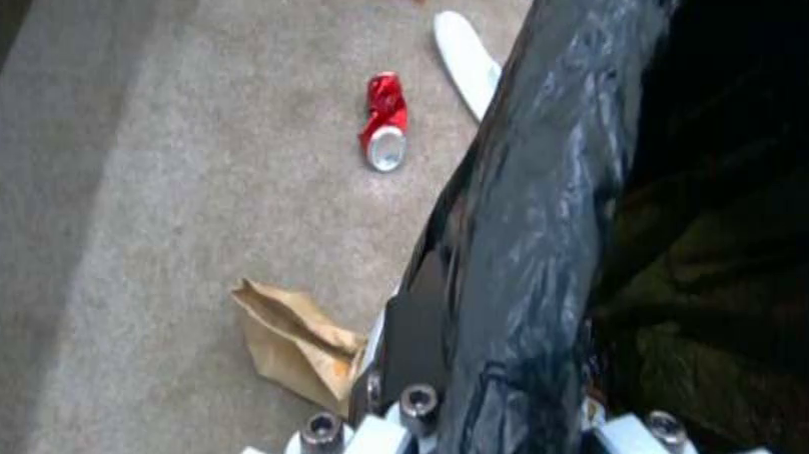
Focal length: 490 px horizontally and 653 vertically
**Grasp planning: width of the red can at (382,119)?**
approx. 2.4 in

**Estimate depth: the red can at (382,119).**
approx. 27.0 in

